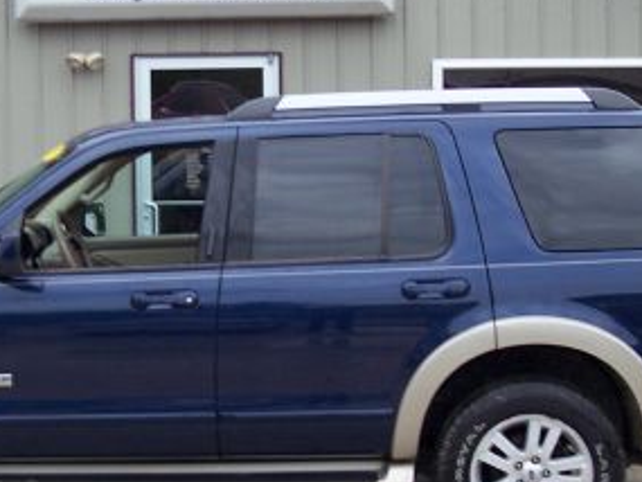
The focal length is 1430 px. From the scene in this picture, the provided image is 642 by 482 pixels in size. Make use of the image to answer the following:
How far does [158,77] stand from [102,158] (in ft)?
14.1

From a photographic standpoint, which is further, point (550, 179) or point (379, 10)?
point (379, 10)

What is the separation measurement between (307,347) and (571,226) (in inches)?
49.7

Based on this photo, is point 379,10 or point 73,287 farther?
point 379,10

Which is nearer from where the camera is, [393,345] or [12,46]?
[393,345]

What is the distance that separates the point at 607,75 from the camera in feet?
34.7

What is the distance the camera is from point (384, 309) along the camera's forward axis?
6.04 m

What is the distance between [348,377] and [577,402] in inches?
38.5

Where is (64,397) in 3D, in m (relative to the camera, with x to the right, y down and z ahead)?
(-1.09, 0.67, 6.01)

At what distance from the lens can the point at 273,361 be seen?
19.8 ft

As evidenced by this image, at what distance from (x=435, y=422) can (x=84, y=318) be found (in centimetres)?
161

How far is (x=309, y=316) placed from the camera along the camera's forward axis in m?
6.02

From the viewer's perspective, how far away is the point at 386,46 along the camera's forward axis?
10.5m

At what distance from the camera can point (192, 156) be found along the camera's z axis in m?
6.52

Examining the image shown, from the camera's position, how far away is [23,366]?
599 cm

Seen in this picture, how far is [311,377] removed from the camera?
6038 mm

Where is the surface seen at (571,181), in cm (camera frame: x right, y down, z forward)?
(109, -26, 629)

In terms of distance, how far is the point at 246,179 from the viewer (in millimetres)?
6233

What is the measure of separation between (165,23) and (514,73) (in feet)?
8.49

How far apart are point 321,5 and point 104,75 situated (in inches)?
65.3

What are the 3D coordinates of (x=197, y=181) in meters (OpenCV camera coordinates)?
(-0.58, -0.28, 6.64)
